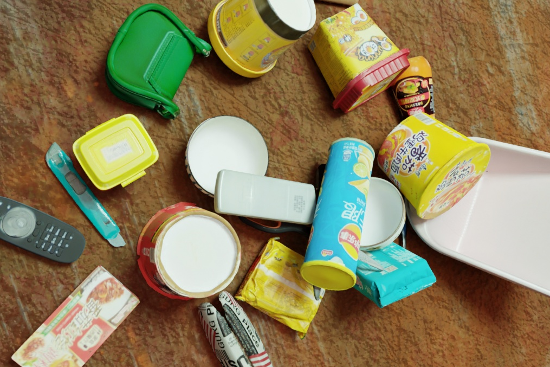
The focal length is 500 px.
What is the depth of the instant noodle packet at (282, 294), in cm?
73.4
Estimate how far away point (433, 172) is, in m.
0.690
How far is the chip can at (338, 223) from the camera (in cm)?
68.2
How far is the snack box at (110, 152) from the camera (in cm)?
65.4
